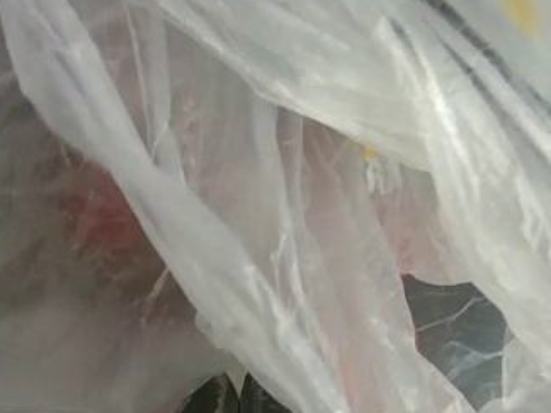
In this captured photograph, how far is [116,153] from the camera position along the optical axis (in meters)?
0.151

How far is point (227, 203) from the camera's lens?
15.7cm

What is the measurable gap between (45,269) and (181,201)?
0.145 ft

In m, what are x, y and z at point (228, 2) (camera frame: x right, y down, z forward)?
(-0.010, -0.040, 0.151)

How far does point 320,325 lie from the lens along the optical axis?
158 mm

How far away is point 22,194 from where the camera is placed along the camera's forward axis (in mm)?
173

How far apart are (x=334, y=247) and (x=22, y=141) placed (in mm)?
76

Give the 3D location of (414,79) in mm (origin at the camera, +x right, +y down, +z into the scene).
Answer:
(28, -26, 154)

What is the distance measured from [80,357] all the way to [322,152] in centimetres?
7.5

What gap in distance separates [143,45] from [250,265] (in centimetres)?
5.0

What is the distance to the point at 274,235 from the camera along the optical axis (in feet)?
0.519

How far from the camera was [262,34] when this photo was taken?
0.501 ft

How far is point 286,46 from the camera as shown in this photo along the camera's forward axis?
15.4 cm

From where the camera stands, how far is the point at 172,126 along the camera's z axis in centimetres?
15.5

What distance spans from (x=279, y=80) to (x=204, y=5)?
0.021 meters

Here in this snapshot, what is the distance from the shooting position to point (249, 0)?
0.151 m

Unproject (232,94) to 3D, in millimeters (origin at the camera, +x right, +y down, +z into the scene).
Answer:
(-9, -23, 158)
